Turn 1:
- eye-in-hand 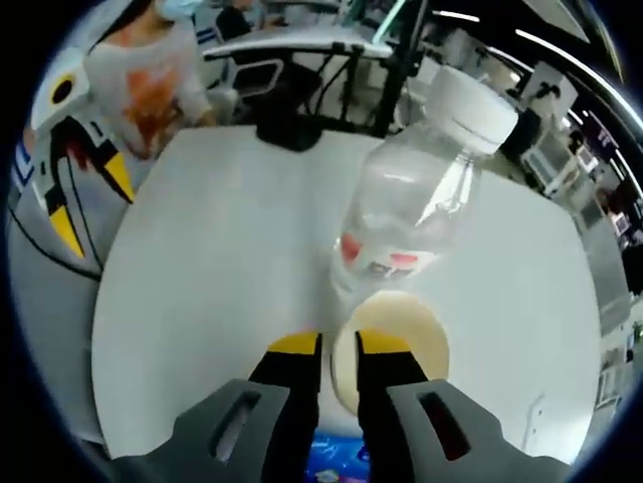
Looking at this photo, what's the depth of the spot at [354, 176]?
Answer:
about 25.5 cm
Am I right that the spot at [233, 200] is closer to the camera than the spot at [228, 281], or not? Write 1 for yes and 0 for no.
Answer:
0
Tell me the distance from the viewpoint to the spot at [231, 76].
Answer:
about 91.8 cm
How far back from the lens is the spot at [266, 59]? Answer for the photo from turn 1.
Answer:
about 88.1 cm
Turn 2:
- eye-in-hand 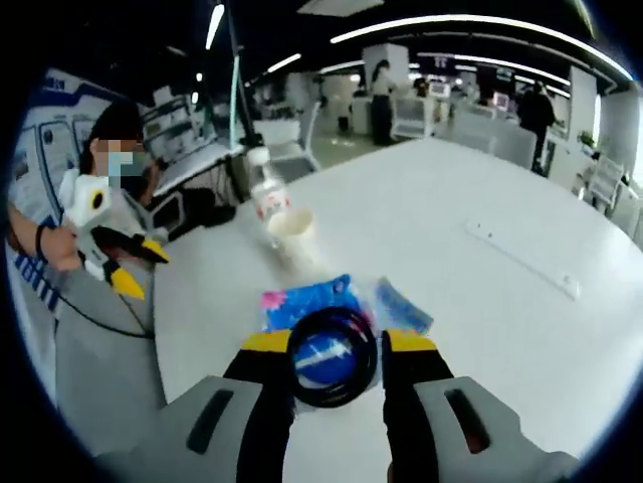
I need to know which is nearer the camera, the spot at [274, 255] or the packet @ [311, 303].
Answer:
the packet @ [311, 303]
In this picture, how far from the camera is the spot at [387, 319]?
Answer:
about 23.2 cm
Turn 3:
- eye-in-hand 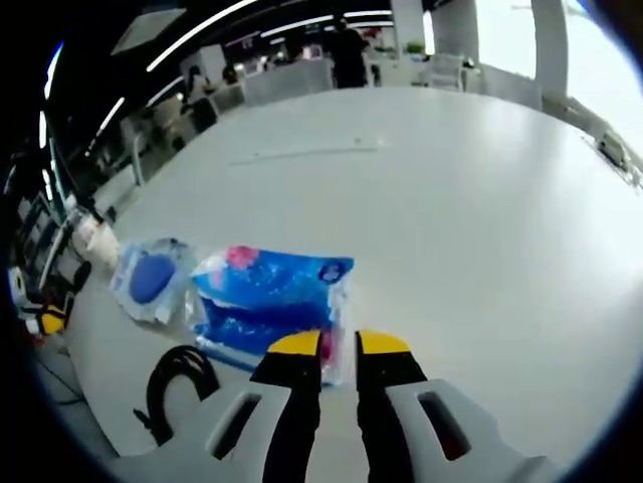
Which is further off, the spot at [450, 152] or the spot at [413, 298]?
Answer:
the spot at [450, 152]
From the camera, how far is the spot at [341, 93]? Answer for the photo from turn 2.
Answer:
about 368.9 cm
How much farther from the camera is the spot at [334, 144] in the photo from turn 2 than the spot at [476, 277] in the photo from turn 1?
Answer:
328.2 cm
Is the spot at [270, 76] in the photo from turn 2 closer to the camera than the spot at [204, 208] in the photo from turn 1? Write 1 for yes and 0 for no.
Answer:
0
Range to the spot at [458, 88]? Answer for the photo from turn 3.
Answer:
about 201.6 cm
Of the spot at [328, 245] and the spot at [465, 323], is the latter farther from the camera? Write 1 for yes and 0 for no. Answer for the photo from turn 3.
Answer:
0
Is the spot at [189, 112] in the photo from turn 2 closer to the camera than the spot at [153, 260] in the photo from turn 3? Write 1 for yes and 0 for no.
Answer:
0
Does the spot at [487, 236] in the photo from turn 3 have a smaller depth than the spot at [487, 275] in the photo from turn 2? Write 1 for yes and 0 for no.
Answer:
1
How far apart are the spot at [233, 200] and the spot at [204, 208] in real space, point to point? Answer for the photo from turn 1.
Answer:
about 3.5 cm
